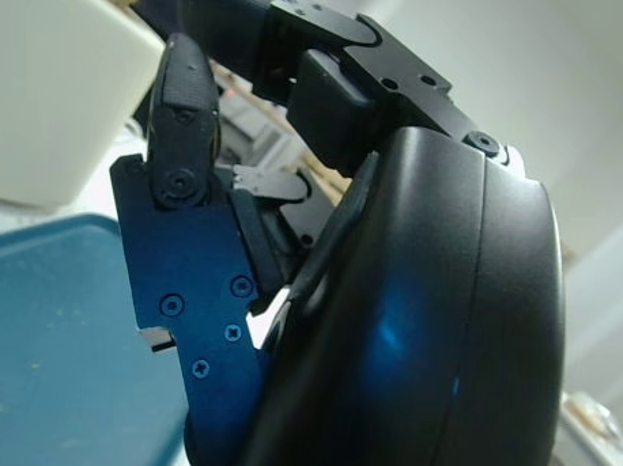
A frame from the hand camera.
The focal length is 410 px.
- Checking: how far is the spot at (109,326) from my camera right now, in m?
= 0.264
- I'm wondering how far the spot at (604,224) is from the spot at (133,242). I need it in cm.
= 410.6
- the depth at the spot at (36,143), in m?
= 0.267
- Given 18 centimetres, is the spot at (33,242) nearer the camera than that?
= Nope.
